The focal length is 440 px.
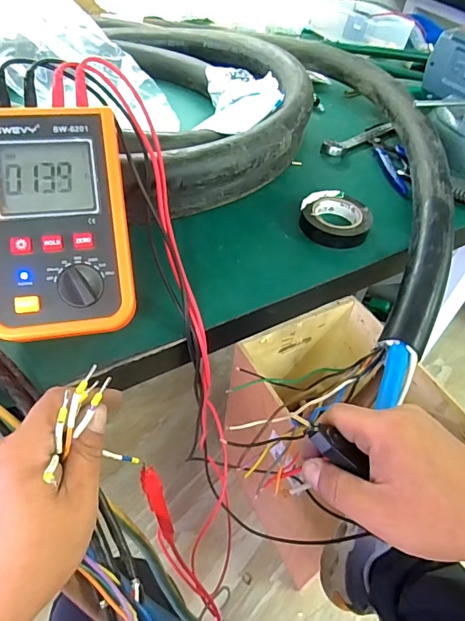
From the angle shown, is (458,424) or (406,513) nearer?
(406,513)

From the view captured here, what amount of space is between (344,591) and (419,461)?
0.443 m

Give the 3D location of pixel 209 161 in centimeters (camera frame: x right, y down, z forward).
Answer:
(-2.1, -13.4, 40.0)

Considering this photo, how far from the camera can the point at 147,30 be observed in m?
0.702

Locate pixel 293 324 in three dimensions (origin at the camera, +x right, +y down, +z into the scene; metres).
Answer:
(0.119, 0.026, 0.865)

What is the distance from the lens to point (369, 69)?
649 millimetres

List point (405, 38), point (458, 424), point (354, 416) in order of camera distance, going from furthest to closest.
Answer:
point (405, 38) > point (458, 424) > point (354, 416)

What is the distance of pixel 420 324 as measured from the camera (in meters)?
0.394

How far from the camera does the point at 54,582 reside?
0.742ft

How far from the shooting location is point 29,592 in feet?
0.707

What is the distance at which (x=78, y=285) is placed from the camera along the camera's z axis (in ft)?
0.975

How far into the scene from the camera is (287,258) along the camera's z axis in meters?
0.438

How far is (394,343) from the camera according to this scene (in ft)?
1.277

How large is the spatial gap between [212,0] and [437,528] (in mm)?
905

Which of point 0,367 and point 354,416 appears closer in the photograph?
point 354,416

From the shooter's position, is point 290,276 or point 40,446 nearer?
point 40,446

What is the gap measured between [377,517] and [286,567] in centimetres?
89.7

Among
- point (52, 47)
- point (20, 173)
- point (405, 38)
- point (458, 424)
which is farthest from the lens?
point (405, 38)

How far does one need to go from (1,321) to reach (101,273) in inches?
2.77

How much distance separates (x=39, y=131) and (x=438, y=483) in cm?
33.0

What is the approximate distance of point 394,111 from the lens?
1.935 feet

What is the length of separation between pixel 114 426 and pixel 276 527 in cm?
49.0

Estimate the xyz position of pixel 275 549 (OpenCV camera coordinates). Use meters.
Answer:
(0.100, 0.552, 1.025)
